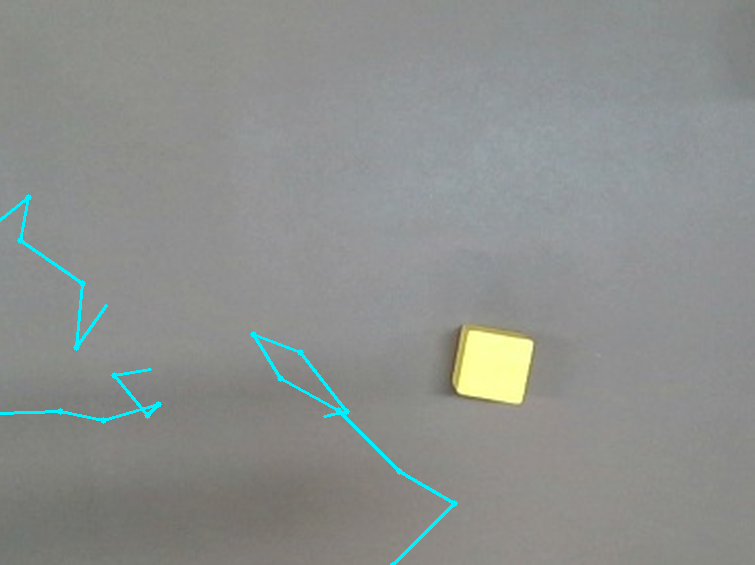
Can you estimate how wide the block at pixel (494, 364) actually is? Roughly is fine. About 59 mm
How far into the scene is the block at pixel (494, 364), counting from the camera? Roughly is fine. About 599 mm
